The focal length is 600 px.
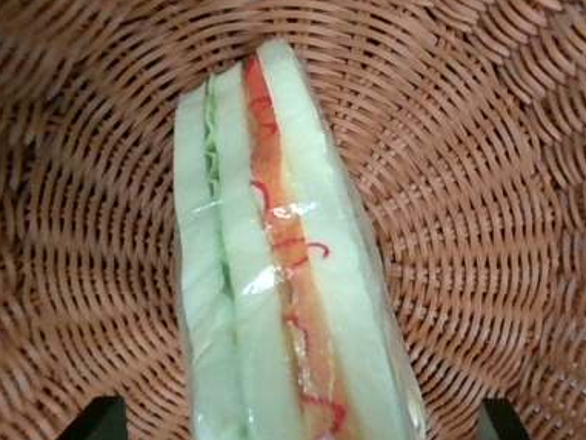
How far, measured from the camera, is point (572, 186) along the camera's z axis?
8.75 inches

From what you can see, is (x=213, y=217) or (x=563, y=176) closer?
(x=213, y=217)

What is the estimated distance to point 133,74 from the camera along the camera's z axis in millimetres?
230

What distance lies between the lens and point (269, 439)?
0.131 meters

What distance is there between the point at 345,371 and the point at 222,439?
3.1cm

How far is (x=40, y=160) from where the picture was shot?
0.781 feet

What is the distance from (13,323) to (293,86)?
15.0 cm

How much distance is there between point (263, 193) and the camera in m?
0.165

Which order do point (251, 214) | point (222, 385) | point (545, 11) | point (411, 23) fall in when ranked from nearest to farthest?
1. point (222, 385)
2. point (251, 214)
3. point (545, 11)
4. point (411, 23)

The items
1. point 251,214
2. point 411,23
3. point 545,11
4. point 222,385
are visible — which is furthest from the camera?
point 411,23

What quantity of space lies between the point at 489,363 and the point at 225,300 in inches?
5.43

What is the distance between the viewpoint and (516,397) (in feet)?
0.806

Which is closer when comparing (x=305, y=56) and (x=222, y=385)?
(x=222, y=385)

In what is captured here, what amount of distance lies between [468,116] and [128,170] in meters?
0.132

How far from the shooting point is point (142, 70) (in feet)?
0.755

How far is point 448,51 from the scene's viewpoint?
222mm

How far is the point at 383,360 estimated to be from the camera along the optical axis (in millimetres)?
138

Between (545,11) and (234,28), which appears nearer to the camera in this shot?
(545,11)

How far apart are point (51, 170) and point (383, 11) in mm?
140

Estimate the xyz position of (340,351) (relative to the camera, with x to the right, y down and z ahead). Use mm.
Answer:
(11, 31, 139)

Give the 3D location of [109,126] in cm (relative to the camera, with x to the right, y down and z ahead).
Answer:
(-6.9, -3.5, 23.3)

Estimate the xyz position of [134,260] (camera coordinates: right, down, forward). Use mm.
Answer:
(-62, 16, 243)

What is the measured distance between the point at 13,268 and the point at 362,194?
140 millimetres
